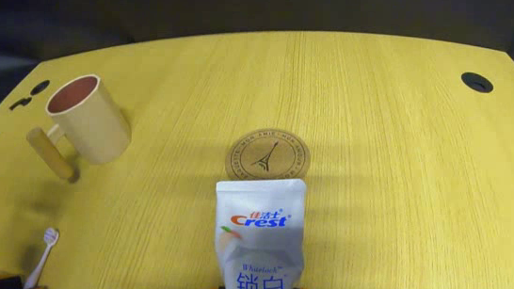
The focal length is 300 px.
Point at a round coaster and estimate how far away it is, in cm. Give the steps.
Location: (269, 152)
Endpoints: (229, 153), (309, 153)
Span in pixels = 309 - 229 = 80 px
Actual span: about 9.1 cm
Distance from the camera = focal length * actual span / span in pixels = 300 * 9.1 / 80 = 34.1 cm
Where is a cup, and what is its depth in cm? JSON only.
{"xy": [81, 108], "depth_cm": 29.0}
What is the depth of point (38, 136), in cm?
26.1
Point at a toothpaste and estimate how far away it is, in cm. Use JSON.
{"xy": [261, 204], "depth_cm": 13.5}
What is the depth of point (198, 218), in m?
0.294
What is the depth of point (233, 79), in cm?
44.4
